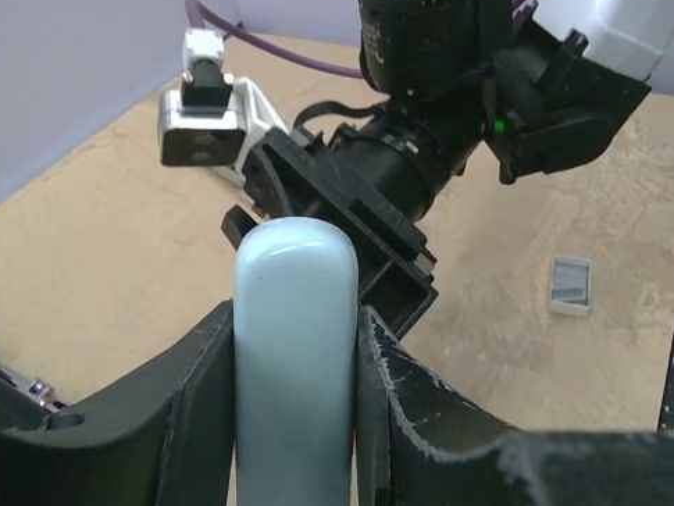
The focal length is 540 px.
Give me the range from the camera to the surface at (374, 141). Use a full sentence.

The camera is separated from the surface at (374, 141) by 27.3 cm.

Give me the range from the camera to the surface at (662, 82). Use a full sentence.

The camera is separated from the surface at (662, 82) by 68.5 cm.

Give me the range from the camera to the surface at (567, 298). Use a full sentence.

The camera is separated from the surface at (567, 298) by 44.7 cm.

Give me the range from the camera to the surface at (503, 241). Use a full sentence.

The camera is separated from the surface at (503, 241) by 51.0 cm.

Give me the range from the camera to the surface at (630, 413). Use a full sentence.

The camera is separated from the surface at (630, 413) by 38.4 cm.

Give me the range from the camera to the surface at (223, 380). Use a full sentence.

The camera is separated from the surface at (223, 380) by 11.6 cm.

